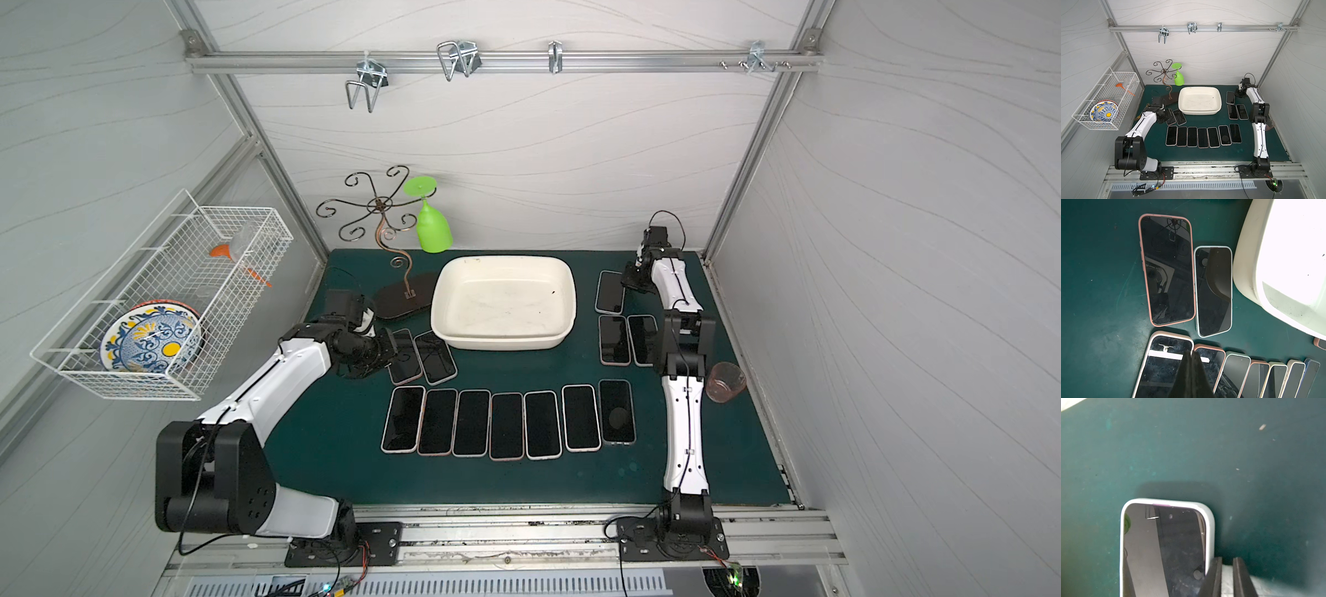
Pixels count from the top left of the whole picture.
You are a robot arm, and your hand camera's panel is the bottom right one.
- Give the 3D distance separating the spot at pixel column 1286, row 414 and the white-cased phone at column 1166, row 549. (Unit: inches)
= 4.7
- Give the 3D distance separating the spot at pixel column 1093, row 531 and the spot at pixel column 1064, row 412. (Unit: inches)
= 4.8
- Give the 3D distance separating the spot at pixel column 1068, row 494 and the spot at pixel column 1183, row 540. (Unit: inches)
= 5.7
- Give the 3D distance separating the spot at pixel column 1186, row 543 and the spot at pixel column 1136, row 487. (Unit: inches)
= 2.6
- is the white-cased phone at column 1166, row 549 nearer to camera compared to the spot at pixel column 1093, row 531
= Yes.
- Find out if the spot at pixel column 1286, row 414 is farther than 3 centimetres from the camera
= Yes.
